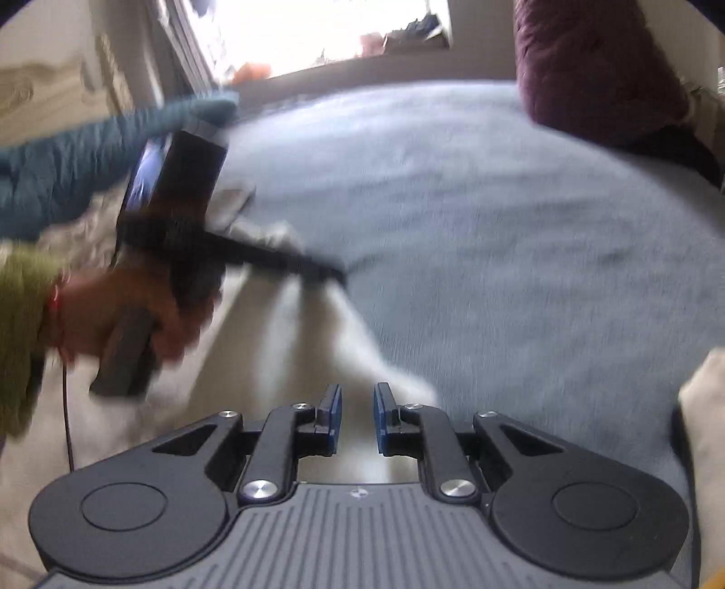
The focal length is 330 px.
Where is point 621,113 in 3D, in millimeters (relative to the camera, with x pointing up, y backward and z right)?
(380, -418, 498)

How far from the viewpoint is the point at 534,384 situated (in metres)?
0.182

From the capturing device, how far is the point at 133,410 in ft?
0.665

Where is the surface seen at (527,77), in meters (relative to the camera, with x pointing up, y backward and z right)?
(0.463, -0.490, 0.327)

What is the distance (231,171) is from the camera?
1.883 ft

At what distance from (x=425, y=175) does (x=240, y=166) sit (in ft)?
1.240

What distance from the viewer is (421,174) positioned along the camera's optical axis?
1.318 feet

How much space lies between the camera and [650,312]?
0.195m

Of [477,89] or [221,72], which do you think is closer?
[477,89]

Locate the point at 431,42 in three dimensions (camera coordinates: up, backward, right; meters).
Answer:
(1.454, -1.367, 0.375)

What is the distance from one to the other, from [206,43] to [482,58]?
1884 millimetres

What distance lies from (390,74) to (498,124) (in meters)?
1.346

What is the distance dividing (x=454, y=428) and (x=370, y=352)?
0.455 ft

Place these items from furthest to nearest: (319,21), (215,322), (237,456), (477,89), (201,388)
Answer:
(319,21), (477,89), (215,322), (201,388), (237,456)

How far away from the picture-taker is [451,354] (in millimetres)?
211

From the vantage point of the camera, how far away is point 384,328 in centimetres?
23.8

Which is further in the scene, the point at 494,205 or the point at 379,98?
the point at 379,98

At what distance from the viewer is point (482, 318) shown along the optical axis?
227 mm

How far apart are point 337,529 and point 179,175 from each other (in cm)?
22.3

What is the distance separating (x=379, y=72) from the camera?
1.503 metres

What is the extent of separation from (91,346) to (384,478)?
0.182 metres

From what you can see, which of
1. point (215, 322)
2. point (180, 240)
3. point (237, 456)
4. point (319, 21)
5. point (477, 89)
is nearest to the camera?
point (237, 456)

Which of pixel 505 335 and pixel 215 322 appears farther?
pixel 215 322
